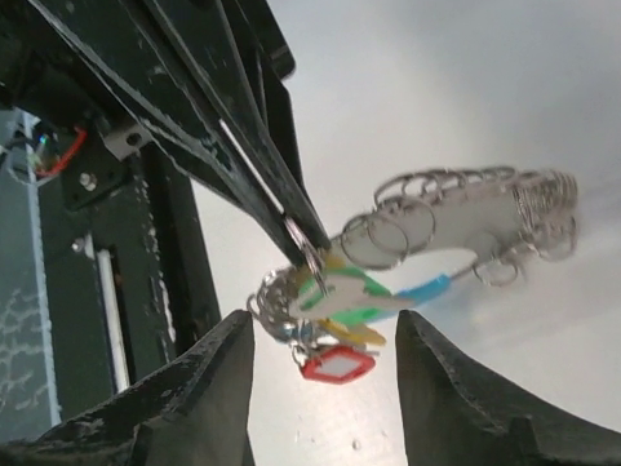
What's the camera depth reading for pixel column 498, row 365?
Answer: 292 mm
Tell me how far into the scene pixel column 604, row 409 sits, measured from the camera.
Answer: 263 mm
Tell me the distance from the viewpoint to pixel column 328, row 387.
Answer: 335 mm
